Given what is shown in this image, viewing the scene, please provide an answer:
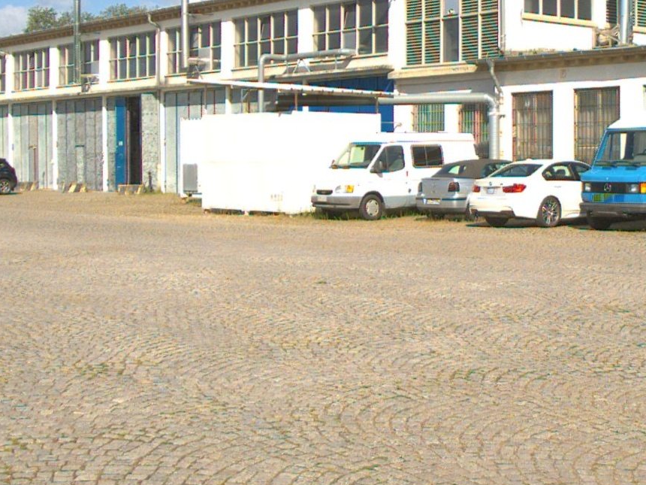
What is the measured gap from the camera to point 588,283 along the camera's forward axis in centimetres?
1446

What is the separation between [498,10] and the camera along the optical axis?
3632cm

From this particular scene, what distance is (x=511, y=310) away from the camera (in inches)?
476

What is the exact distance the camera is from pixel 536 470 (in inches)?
252

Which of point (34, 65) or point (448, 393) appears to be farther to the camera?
point (34, 65)

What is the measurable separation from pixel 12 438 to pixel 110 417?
2.30ft

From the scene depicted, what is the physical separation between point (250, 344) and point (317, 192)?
2108 centimetres

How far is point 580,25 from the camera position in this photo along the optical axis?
3770 centimetres

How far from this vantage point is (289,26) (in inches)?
1765

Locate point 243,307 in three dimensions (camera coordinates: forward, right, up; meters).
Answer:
(12.22, -0.79, -0.62)

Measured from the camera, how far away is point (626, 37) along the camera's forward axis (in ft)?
123

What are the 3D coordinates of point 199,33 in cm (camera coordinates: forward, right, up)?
(4941, -498, 806)

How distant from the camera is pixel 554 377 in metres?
9.07

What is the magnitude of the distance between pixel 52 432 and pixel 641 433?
343cm

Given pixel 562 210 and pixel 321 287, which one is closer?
pixel 321 287

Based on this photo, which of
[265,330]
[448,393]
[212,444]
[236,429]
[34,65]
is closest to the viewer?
[212,444]

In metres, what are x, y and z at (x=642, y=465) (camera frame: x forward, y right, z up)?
(6.58, 1.75, -1.16)

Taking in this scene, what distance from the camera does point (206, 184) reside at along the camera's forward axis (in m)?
35.6

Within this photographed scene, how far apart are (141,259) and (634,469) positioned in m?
12.5

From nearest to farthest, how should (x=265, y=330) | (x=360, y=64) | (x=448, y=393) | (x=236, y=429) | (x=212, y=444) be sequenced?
1. (x=212, y=444)
2. (x=236, y=429)
3. (x=448, y=393)
4. (x=265, y=330)
5. (x=360, y=64)

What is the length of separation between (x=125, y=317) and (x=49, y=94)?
164ft

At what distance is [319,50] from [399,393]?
36427 millimetres

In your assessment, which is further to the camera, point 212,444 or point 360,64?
point 360,64
